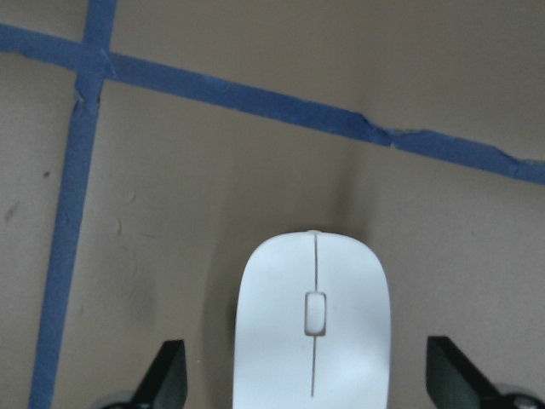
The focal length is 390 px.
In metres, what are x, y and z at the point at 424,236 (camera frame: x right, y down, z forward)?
(0.059, 0.014, 0.158)

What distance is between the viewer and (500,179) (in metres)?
0.154

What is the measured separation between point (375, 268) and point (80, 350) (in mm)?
127

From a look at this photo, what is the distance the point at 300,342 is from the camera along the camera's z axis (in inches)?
5.40

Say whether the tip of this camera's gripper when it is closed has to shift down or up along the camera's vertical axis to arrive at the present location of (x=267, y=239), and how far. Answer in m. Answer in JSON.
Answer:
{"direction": "up", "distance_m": 0.045}

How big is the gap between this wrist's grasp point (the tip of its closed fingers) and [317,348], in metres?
0.024

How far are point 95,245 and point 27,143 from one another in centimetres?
4.7

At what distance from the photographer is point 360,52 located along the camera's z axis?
0.146 meters

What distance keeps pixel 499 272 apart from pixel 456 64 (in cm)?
8.5

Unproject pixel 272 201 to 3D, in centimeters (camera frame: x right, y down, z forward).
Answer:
(-0.2, 0.0, 15.5)

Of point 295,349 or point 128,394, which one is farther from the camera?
point 128,394

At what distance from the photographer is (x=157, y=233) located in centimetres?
15.7

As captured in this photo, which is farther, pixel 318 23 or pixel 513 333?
pixel 513 333

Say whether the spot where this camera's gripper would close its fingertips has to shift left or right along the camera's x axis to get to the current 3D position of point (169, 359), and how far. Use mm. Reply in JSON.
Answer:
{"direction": "left", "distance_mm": 47}

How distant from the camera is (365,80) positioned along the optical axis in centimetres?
14.8

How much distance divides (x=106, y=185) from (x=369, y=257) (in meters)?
0.104

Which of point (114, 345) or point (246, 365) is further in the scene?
point (114, 345)

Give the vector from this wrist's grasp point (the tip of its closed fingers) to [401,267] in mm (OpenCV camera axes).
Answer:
(39, -33, 0)

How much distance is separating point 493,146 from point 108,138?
0.148 meters

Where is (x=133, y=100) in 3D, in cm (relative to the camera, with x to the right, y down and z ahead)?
(-5.5, -3.8, 14.9)

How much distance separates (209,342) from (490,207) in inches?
4.99

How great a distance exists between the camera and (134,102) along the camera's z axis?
5.86 inches

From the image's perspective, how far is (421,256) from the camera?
159mm

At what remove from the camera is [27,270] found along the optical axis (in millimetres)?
160

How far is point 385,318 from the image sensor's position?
5.46 inches
